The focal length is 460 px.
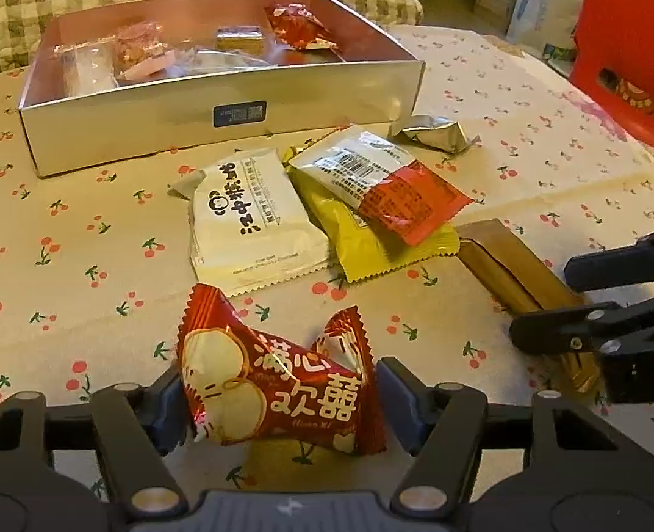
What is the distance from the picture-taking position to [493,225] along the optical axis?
0.20 metres

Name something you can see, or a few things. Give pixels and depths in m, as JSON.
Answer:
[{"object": "silver box", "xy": [225, 115], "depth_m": 0.220}, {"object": "gold bar", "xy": [515, 271], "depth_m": 0.181}, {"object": "red candy pack", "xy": [274, 390], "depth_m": 0.117}, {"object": "yellow pack", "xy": [371, 237], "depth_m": 0.175}, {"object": "white snack pack", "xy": [252, 222], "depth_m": 0.178}, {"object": "red-and-white pack", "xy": [384, 182], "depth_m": 0.174}]

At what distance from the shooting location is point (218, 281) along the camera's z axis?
168 mm

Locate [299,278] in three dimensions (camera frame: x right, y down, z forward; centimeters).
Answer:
(-1.1, 0.5, 17.7)

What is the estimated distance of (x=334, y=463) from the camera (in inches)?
5.06

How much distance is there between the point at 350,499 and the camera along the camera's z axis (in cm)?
6.1

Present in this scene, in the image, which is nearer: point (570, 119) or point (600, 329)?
point (600, 329)

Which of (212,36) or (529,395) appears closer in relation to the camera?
(529,395)

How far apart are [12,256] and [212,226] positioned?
0.09 meters

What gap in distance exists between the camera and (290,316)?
165 millimetres

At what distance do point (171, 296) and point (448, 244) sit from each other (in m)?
0.12

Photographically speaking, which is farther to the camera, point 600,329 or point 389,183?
point 389,183

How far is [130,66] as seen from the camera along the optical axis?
25.6 centimetres

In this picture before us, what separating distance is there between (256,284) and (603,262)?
15.8 centimetres

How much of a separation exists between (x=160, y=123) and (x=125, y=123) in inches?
0.70

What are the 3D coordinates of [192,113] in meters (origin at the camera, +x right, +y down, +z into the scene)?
(-0.066, -0.077, 0.212)

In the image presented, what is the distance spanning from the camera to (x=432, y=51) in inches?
14.79

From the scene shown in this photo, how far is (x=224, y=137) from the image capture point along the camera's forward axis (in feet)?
0.76
